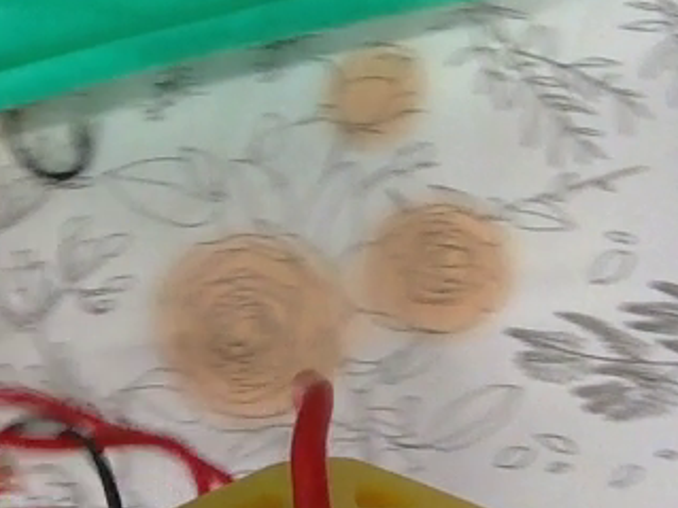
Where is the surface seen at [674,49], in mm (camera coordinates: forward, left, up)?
(166, -68, 41)

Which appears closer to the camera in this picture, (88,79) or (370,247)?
(88,79)

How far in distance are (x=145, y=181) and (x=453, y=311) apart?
70mm

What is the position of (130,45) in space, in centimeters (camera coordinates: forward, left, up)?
(14.3, 3.7, 3.7)

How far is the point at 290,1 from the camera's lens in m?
0.14

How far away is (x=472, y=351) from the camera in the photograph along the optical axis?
0.17 metres

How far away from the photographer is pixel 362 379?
17.2cm

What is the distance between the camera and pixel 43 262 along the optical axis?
17.9 centimetres

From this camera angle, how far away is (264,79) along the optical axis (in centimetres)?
17.5

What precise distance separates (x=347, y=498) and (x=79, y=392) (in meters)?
0.11

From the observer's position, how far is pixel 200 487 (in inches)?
6.88

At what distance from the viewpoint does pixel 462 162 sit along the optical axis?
0.17 meters

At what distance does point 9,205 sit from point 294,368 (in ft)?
0.24

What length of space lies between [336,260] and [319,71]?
0.131 ft

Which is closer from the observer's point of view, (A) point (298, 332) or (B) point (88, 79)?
(B) point (88, 79)

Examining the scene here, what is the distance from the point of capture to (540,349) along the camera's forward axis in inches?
6.63

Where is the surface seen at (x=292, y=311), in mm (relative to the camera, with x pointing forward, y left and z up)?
(174, 10, -12)

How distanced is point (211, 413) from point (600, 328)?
81mm

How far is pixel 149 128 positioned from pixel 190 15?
0.04 metres

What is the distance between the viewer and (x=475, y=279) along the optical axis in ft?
0.56

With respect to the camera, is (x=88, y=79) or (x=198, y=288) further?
(x=198, y=288)
